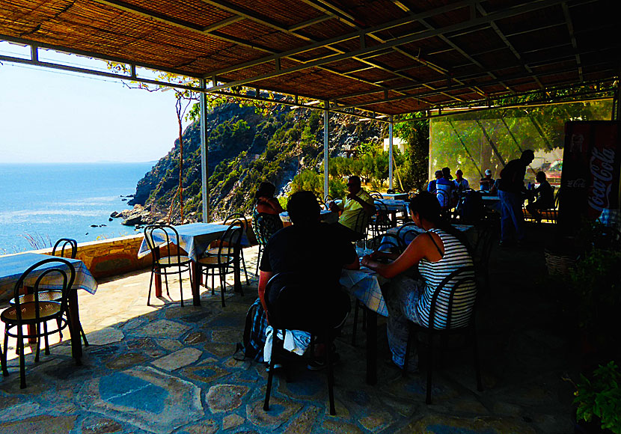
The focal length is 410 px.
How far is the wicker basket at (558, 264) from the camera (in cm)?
411.7
